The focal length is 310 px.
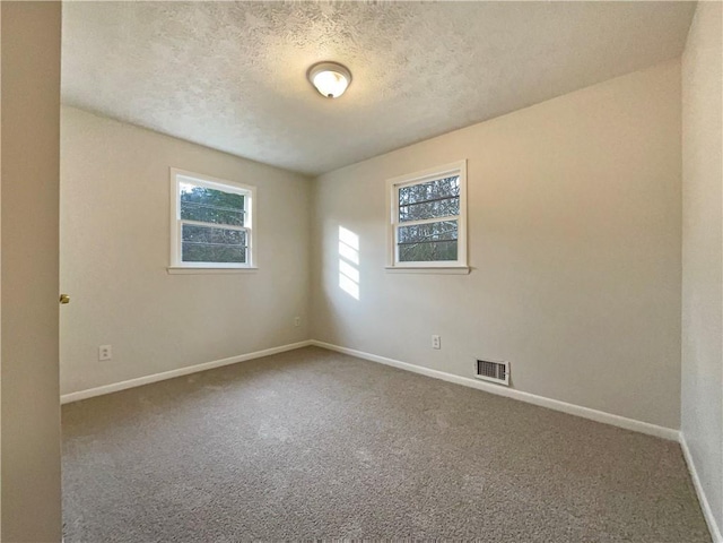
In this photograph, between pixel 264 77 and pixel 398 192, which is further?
pixel 398 192

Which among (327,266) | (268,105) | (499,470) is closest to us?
(499,470)

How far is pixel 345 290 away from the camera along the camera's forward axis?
3.93m

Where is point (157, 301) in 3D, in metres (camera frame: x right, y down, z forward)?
(-1.99, 0.29, 2.98)

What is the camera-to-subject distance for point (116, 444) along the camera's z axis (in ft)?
6.11

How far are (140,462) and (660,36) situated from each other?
377 centimetres

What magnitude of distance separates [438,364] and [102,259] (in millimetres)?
3220

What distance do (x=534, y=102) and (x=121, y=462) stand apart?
12.1 feet

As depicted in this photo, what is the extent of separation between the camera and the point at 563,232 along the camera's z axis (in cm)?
234

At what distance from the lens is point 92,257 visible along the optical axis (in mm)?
2598

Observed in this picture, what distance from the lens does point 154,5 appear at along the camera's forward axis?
153 cm

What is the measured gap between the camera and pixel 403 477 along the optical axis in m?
1.57

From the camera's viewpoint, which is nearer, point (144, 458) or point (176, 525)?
point (176, 525)

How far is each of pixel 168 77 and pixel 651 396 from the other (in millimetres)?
3857

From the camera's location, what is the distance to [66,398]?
2.45 meters

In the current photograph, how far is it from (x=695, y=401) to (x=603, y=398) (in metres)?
0.62

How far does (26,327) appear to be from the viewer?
2.23 ft

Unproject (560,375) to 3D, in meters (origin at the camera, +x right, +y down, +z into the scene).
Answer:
(1.53, 0.79, 2.34)

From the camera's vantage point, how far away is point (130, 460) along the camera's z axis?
1701 millimetres

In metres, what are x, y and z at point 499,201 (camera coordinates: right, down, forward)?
(1.21, -0.61, 2.66)

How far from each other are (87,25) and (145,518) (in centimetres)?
247

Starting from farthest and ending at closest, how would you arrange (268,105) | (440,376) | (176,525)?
(440,376)
(268,105)
(176,525)
